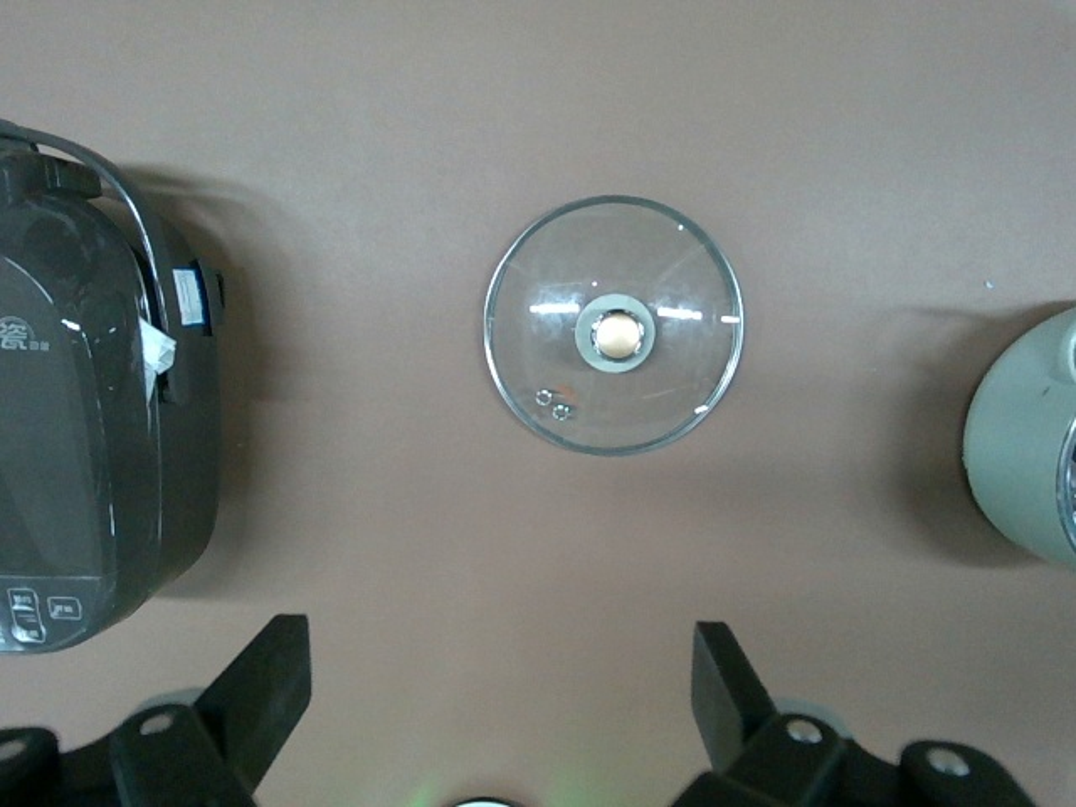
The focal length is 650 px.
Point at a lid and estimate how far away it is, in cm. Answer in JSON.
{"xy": [614, 325], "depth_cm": 56.0}
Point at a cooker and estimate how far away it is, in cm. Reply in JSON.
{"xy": [93, 385], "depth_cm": 43.1}
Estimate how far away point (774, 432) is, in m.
0.63
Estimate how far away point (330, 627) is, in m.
0.67
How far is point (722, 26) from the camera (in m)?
0.57
